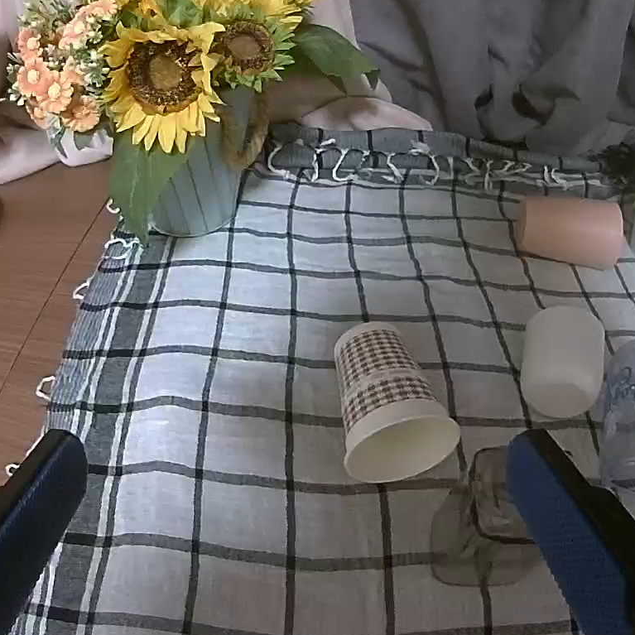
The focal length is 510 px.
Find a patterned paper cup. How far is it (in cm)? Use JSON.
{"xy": [389, 402], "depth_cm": 29.2}
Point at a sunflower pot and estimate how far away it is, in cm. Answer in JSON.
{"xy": [186, 191], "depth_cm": 46.5}
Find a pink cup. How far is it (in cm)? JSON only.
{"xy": [571, 233], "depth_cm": 45.8}
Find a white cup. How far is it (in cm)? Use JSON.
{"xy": [560, 361], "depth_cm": 32.7}
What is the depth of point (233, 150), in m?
0.444
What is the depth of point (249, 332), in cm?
41.9
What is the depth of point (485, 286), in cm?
46.3
